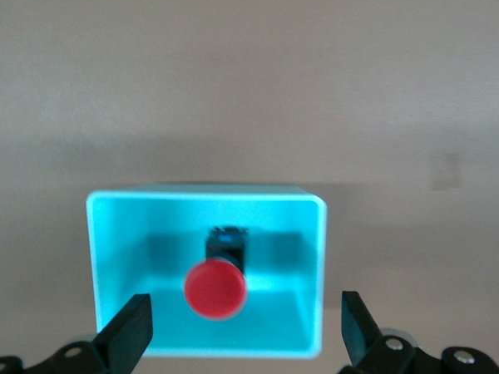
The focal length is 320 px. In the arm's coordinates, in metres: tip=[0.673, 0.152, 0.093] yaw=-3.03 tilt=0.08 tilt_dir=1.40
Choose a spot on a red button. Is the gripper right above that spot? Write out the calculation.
Red button: pixel (215, 287)
Where the gripper would land: (259, 232)
Gap right in the image ≈ -0.022 m
Gap up in the image ≈ -0.007 m
Image right, in the arm's axes = (cos(yaw), sin(yaw)) = (cos(-3.03), sin(-3.03)) = (-0.994, -0.111)
Image up, in the arm's axes = (-sin(yaw), cos(yaw)) = (0.111, -0.994)
Move = gap right * image right + gap up * image up = -0.022 * (-0.994, -0.111) + (-0.007) * (0.111, -0.994) = (0.021, 0.009) m
Target = tip + move = (0.673, 0.152) + (0.021, 0.009) = (0.694, 0.161) m
Distance to move = sqrt(0.021^2 + 0.009^2) = 0.023 m
Lined up (within 0.02 m)? 0.023 >= 0.02, so no
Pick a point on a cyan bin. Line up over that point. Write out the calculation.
Cyan bin: pixel (108, 249)
Where the gripper would land: (259, 232)
Gap right in the image ≈ -0.096 m
Gap up in the image ≈ 0.010 m, after correcting for the viewing angle (in raw pixels, the point is below the landing spot)
Image right, in the arm's axes = (cos(yaw), sin(yaw)) = (cos(-3.03), sin(-3.03)) = (-0.994, -0.111)
Image up, in the arm's axes = (-sin(yaw), cos(yaw)) = (0.111, -0.994)
Move = gap right * image right + gap up * image up = -0.096 * (-0.994, -0.111) + 0.010 * (0.111, -0.994) = (0.097, 0.001) m
Target = tip + move = (0.673, 0.152) + (0.097, 0.001) = (0.770, 0.153) m
Distance to move = sqrt(0.097^2 + 0.001^2) = 0.097 m
Already lined up (within 0.02 m)? 0.097 >= 0.02, so no
